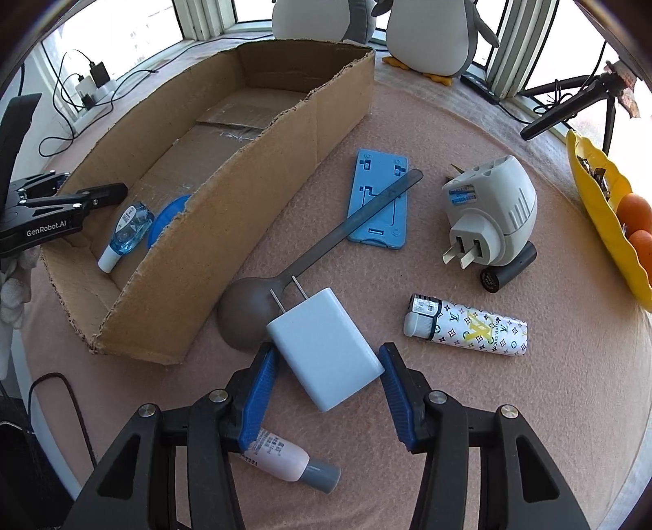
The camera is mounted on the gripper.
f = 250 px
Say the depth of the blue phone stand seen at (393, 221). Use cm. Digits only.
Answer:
14.7
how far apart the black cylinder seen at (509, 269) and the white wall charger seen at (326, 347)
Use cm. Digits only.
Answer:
11.9
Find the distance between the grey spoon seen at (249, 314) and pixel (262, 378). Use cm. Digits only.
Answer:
4.5
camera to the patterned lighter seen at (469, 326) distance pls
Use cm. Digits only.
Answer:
11.9
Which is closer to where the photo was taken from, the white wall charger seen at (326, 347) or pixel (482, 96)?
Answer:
white wall charger seen at (326, 347)
